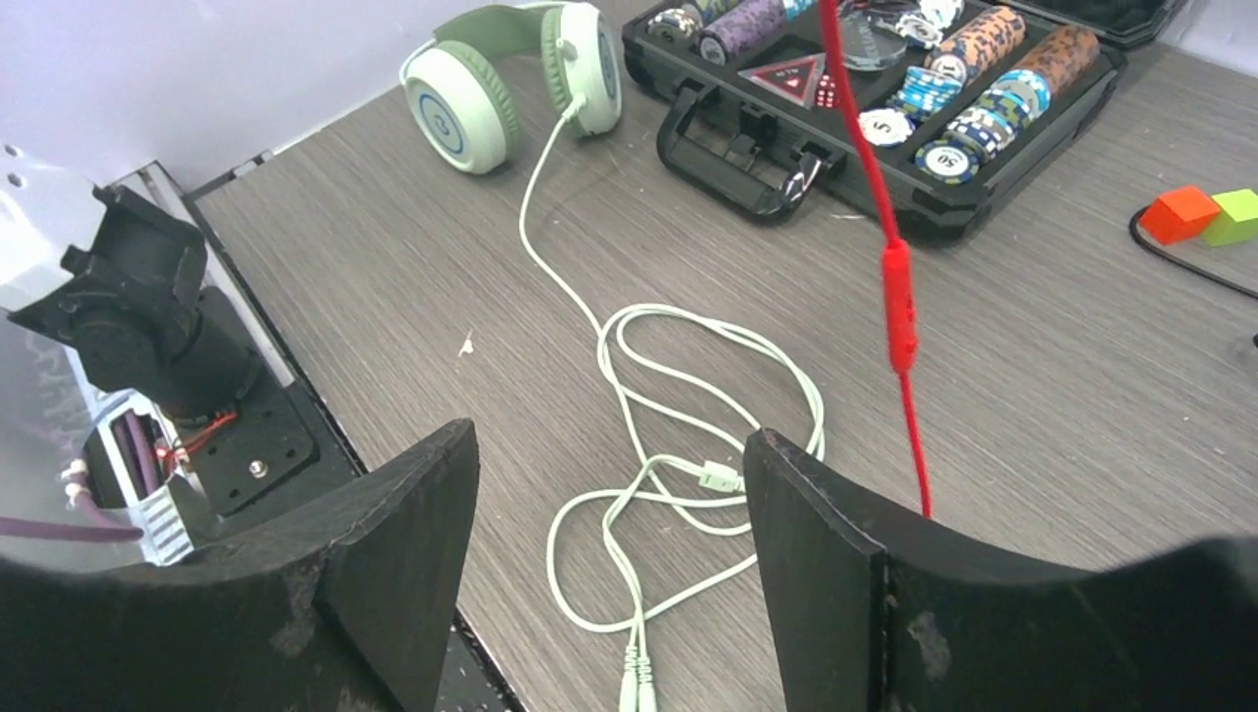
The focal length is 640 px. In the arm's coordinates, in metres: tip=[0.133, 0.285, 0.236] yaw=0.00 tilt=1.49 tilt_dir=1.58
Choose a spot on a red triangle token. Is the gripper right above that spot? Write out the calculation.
Red triangle token: pixel (788, 77)
Going straight down, the gripper lands at: (671, 647)
Error right in the image ≈ 0.112 m
Error up in the image ≈ 0.392 m
Image right, in the arm's axes = (cos(yaw), sin(yaw)) = (cos(0.00), sin(0.00)) = (1.000, 0.000)
Image up, in the arm's axes = (-sin(yaw), cos(yaw)) = (0.000, 1.000)
Move = error right × image right + error up × image up = 0.112 × (1.000, 0.000) + 0.392 × (0.000, 1.000) = (0.112, 0.392) m
New position = tip + move = (0.133, 0.285) + (0.112, 0.392) = (0.245, 0.677) m
Length of the move = √(0.112² + 0.392²) = 0.408 m
Lined up (within 0.02 m)? 0.408 ≥ 0.02, so no
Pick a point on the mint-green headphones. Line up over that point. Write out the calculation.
Mint-green headphones: pixel (460, 103)
Going straight down, the gripper lands at: (671, 647)
Error right in the image ≈ -0.134 m
Error up in the image ≈ 0.359 m
Image right, in the arm's axes = (cos(yaw), sin(yaw)) = (cos(0.00), sin(0.00)) = (1.000, 0.000)
Image up, in the arm's axes = (-sin(yaw), cos(yaw)) = (0.000, 1.000)
Move = error right × image right + error up × image up = -0.134 × (1.000, 0.000) + 0.359 × (0.000, 1.000) = (-0.134, 0.359) m
New position = tip + move = (0.133, 0.285) + (-0.134, 0.359) = (-0.001, 0.644) m
Length of the move = √((-0.134)² + 0.359²) = 0.383 m
Already lined up (within 0.02 m)? 0.383 ≥ 0.02, so no
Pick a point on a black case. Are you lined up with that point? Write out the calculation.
Black case: pixel (792, 134)
Going straight down, the gripper lands at: (671, 647)
Error right in the image ≈ 0.107 m
Error up in the image ≈ 0.334 m
Image right, in the arm's axes = (cos(yaw), sin(yaw)) = (cos(0.00), sin(0.00)) = (1.000, 0.000)
Image up, in the arm's axes = (-sin(yaw), cos(yaw)) = (0.000, 1.000)
Move = error right × image right + error up × image up = 0.107 × (1.000, 0.000) + 0.334 × (0.000, 1.000) = (0.107, 0.334) m
New position = tip + move = (0.133, 0.285) + (0.107, 0.334) = (0.240, 0.619) m
Length of the move = √(0.107² + 0.334²) = 0.351 m
Lined up (within 0.02 m)? 0.351 ≥ 0.02, so no
